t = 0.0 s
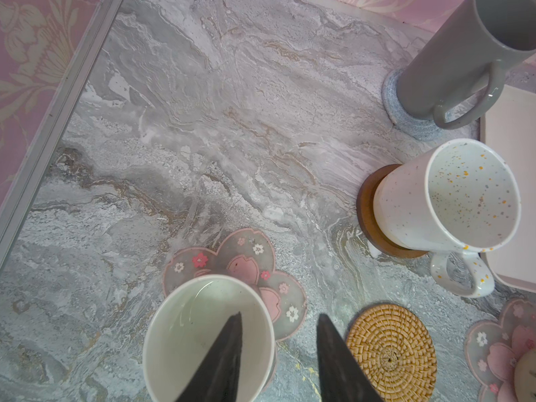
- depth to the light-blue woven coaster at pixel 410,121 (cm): 29.7
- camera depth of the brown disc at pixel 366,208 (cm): 26.5
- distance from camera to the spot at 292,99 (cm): 29.6
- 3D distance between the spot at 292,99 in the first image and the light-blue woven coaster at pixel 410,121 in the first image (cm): 16.3
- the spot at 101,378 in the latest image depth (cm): 22.6
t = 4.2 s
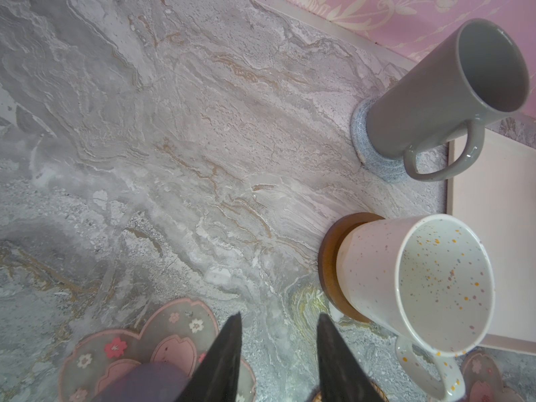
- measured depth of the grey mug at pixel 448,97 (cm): 17.6
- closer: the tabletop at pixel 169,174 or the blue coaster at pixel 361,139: tabletop
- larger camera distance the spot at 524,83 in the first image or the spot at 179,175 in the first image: spot at 524,83 in the first image
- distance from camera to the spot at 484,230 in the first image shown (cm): 19.3
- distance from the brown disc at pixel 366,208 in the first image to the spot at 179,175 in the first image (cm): 22.2
